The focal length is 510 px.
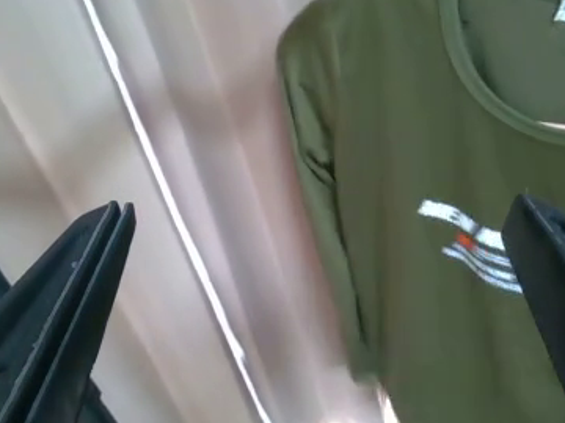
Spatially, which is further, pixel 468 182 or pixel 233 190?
pixel 233 190

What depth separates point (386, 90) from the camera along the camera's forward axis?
35.8cm

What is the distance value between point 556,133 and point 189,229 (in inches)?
16.19

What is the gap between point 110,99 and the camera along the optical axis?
49.0cm

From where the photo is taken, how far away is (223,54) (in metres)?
0.533

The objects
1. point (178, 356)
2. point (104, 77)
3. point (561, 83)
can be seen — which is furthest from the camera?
point (178, 356)

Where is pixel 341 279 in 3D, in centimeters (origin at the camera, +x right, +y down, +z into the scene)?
(5.8, 6.8, 50.9)

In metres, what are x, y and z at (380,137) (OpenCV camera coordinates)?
(0.072, -0.055, 0.383)

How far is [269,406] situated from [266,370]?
3.21 inches

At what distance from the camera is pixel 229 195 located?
62.3cm

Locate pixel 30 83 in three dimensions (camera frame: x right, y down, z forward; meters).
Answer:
(-0.223, -0.113, 0.456)

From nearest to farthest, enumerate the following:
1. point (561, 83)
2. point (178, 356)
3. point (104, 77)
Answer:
point (561, 83), point (104, 77), point (178, 356)

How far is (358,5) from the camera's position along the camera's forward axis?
33.6 cm

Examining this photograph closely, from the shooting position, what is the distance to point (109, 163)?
52.2cm

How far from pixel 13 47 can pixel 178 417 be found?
566 mm

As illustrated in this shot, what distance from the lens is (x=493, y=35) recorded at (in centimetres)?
31.0

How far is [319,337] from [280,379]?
9.6 cm

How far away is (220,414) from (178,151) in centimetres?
45.1

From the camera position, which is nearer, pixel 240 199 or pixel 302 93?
pixel 302 93

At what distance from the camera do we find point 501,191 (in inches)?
14.01

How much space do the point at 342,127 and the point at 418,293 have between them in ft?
0.549

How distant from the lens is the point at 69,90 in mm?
471

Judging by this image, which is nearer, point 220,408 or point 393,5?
point 393,5
